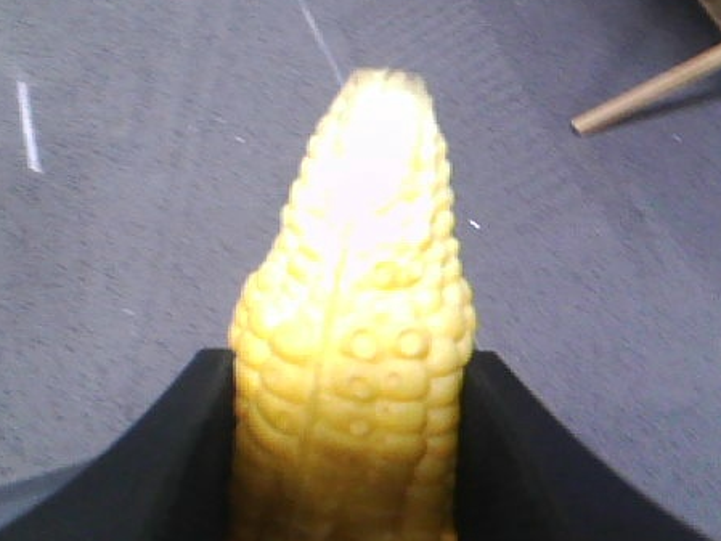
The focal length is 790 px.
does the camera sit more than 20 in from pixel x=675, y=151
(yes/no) yes
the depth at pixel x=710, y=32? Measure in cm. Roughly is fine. around 84 cm
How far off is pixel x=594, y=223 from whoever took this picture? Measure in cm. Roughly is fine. around 67 cm
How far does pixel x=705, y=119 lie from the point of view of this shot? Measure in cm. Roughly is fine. around 77 cm
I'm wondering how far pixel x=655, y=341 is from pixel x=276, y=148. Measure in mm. around 328 mm
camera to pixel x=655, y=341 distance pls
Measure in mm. around 627 mm
